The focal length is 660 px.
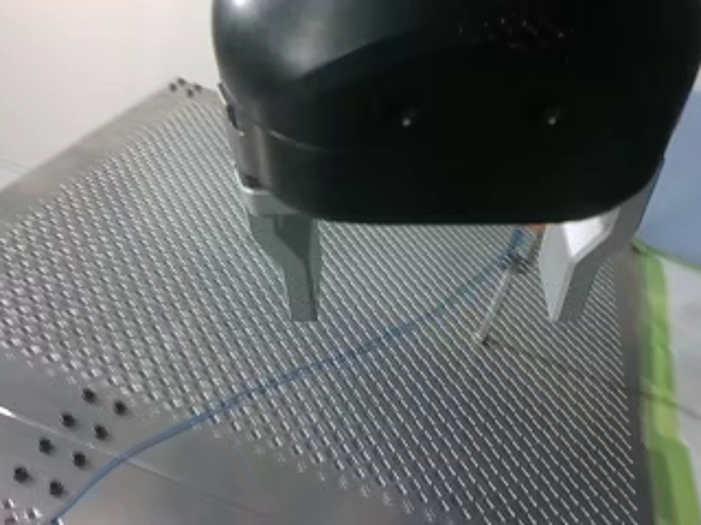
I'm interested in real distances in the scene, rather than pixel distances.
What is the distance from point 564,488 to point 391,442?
17.4 centimetres

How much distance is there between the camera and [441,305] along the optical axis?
0.823 m

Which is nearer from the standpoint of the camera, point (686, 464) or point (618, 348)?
point (686, 464)

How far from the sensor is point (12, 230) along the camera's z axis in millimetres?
755

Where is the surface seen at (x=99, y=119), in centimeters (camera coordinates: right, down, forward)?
(-66.0, -37.8, 180.9)

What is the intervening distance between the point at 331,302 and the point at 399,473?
23.9 cm

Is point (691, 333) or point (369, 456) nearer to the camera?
point (369, 456)

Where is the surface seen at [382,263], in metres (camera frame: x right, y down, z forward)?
(0.042, 0.001, 0.867)

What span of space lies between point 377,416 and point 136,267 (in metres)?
0.318

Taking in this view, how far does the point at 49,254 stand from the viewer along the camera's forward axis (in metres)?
0.736

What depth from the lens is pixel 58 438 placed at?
556 mm

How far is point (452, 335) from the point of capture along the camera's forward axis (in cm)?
77.9

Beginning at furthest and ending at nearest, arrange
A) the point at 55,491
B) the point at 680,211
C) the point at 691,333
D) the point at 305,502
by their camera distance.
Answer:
the point at 680,211 > the point at 691,333 > the point at 305,502 > the point at 55,491

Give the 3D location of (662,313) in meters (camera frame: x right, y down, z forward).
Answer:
(0.442, 0.073, 0.923)

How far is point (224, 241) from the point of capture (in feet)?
2.714

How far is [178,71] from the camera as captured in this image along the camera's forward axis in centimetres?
166.6

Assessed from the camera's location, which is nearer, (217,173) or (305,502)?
(305,502)

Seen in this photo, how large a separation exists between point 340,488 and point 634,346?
1.545ft

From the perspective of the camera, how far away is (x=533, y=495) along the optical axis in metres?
0.614

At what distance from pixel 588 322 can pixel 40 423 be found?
64.7cm

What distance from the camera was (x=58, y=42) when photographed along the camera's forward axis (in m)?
1.719

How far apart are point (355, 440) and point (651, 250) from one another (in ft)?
2.267

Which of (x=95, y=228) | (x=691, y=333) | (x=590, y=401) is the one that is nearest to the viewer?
(x=590, y=401)
